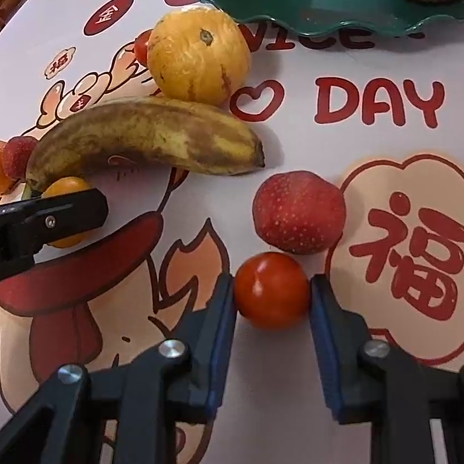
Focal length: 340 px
Is the red bayberry too big across to fit between gripper fingers set to 2 inches? Answer yes or no.
No.
To get the red tomato near <272, 289> onto the green plate near <342, 6>, is the required image direction down or up?
Up.
Vertically in the image, from the red tomato near <272, 289> to the red bayberry: up or down?
Up.
